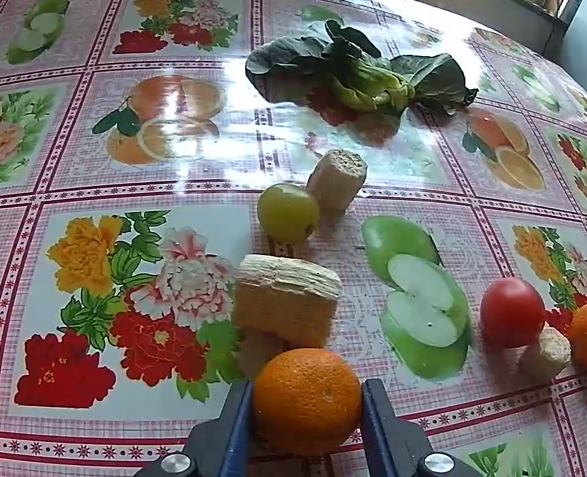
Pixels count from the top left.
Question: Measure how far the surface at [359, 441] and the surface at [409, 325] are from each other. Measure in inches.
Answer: 2.2 inches

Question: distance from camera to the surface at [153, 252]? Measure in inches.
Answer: 6.2 inches

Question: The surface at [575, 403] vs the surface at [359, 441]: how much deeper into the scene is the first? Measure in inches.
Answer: 0.8 inches

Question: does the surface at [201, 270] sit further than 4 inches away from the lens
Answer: yes

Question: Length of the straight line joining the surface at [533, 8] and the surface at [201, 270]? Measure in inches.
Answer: 71.9 inches

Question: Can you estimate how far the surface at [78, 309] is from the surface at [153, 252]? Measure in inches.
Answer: 1.6 inches

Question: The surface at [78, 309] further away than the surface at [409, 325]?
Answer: no

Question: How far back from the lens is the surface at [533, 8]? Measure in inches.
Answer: 47.6 inches

